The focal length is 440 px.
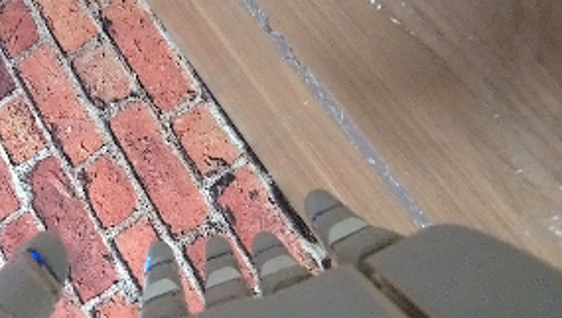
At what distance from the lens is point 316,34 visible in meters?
0.262

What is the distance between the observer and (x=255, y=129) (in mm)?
499

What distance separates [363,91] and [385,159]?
1.72 inches

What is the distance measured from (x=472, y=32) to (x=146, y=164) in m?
0.448

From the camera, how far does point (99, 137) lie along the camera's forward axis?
55.4 cm

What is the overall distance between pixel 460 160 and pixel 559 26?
0.269 feet

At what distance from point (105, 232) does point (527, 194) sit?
460mm

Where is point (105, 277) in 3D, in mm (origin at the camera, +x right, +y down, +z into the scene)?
(-221, 138, 514)

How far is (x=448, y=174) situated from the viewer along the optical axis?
23.6 centimetres

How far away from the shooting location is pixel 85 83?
0.571 metres

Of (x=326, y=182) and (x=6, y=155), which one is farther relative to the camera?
(x=6, y=155)

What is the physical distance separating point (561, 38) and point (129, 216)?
47.8cm

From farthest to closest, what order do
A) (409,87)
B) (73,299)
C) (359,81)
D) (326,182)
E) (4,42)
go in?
(4,42), (73,299), (326,182), (359,81), (409,87)

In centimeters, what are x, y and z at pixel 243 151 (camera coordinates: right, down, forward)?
(-5.1, -0.9, 56.8)

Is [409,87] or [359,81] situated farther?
[359,81]

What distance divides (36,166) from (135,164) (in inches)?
5.52

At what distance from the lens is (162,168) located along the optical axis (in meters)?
0.552

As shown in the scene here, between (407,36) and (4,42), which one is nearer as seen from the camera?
(407,36)

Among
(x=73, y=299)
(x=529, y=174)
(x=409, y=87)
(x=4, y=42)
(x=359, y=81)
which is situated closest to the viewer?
(x=529, y=174)

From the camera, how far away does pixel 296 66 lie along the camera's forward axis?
1.010ft

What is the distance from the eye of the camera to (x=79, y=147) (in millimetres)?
549

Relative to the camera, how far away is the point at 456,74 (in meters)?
0.192

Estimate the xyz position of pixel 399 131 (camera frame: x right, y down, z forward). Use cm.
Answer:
(5.6, -1.2, 25.1)
